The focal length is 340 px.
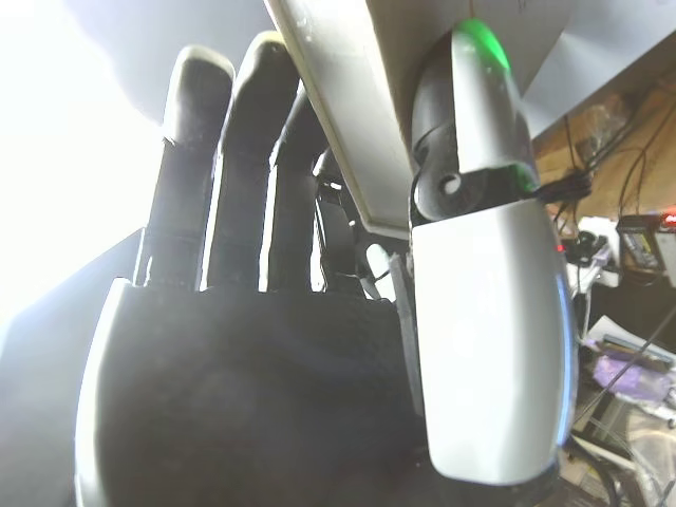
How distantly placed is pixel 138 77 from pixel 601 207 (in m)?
0.87

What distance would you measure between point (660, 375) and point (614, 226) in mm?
421

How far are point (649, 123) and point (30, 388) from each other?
1421 mm

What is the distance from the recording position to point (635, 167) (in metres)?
0.68

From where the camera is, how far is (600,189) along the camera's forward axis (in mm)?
761

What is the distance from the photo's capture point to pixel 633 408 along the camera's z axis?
0.96m

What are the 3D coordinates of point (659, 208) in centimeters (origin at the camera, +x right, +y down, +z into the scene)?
(60.1, -12.3, 59.6)

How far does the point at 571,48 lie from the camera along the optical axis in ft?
1.48

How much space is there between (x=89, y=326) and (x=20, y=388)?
15.6 centimetres

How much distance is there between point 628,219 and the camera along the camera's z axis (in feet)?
2.09

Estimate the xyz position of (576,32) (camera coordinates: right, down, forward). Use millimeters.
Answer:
(321, -329, 429)

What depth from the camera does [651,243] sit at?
61.2 centimetres

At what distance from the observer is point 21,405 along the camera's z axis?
0.59m

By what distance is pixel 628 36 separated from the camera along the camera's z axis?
39.6 cm

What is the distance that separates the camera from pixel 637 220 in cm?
62.1

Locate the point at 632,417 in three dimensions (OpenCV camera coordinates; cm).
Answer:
(88.1, 43.3, 95.7)
